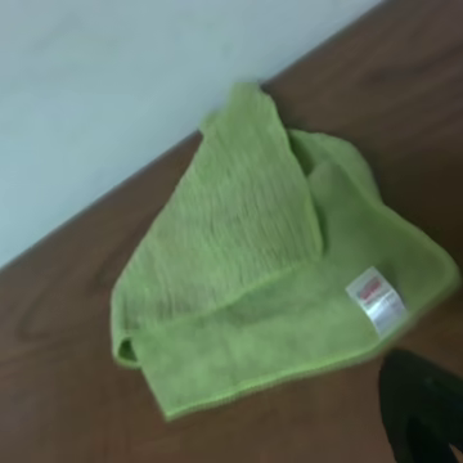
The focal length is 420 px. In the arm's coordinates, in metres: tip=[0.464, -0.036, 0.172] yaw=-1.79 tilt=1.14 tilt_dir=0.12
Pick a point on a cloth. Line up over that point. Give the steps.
Cloth: at (239, 319)
Where the gripper would land: (375, 456)
Gap right in the picture: about -0.064 m
Gap up in the picture: about 0.086 m
Picture right, in the arm's axes = (cos(yaw), sin(yaw)) = (cos(-1.79), sin(-1.79)) = (-0.217, -0.976)
Picture up, in the arm's axes = (-sin(yaw), cos(yaw)) = (0.976, -0.217)
Move = gap right * picture right + gap up * picture up = -0.064 * (-0.217, -0.976) + 0.086 * (0.976, -0.217) = (0.098, 0.044) m
Target = tip + move = (0.464, -0.036) + (0.098, 0.044) = (0.562, 0.008) m
Length of the move = sqrt(0.098^2 + 0.044^2) = 0.107 m
Already lined up (within 0.02 m)? 0.107 >= 0.02, so no
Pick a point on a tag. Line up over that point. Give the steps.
Tag: at (371, 290)
Where the gripper would land: (375, 456)
Gap right in the picture: about 0.022 m
Gap up in the picture: about 0.085 m
Picture right, in the arm's axes = (cos(yaw), sin(yaw)) = (cos(-1.79), sin(-1.79)) = (-0.217, -0.976)
Picture up, in the arm's axes = (-sin(yaw), cos(yaw)) = (0.976, -0.217)
Move = gap right * picture right + gap up * picture up = 0.022 * (-0.217, -0.976) + 0.085 * (0.976, -0.217) = (0.078, -0.040) m
Target = tip + move = (0.464, -0.036) + (0.078, -0.040) = (0.542, -0.076) m
Length of the move = sqrt(0.078^2 + (-0.040)^2) = 0.088 m
Already lined up (within 0.02 m)? 0.088 >= 0.02, so no
